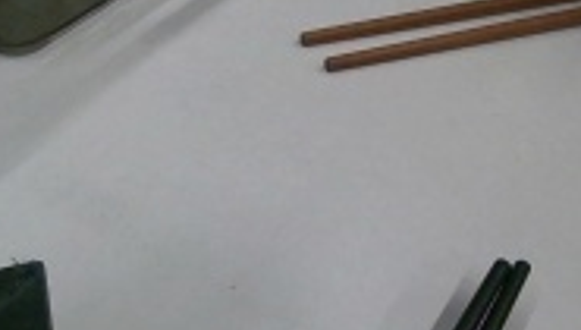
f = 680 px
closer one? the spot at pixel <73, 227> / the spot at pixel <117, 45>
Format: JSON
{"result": "spot at pixel <73, 227>"}
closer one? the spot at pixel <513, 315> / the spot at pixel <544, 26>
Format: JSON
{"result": "spot at pixel <513, 315>"}
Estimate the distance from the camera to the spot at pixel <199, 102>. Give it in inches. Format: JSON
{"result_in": 8.8}
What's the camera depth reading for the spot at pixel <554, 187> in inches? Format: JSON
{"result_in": 8.4}
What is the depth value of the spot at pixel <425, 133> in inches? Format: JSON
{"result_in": 8.8}
